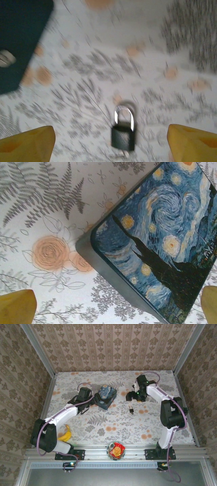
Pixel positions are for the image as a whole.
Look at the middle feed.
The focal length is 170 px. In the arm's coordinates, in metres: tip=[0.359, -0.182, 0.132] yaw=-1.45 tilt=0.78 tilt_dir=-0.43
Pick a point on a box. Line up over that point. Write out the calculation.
Box: pixel (164, 240)
Spot straight below the gripper: (72, 282)
Error right in the image ≈ 0.073 m
Error up in the image ≈ 0.043 m
Image right, in the arm's axes = (cos(yaw), sin(yaw)) = (cos(-1.45), sin(-1.45)) = (0.121, -0.993)
Image up, in the arm's axes = (-sin(yaw), cos(yaw)) = (0.993, 0.121)
Move = error right × image right + error up × image up = 0.073 × (0.121, -0.993) + 0.043 × (0.993, 0.121) = (0.052, -0.067) m
Target = tip + move = (0.359, -0.182) + (0.052, -0.067) = (0.411, -0.249) m
Length of the move = √(0.052² + (-0.067)²) = 0.085 m
Lined up before moving (within 0.02 m)? 0.085 ≥ 0.02, so no
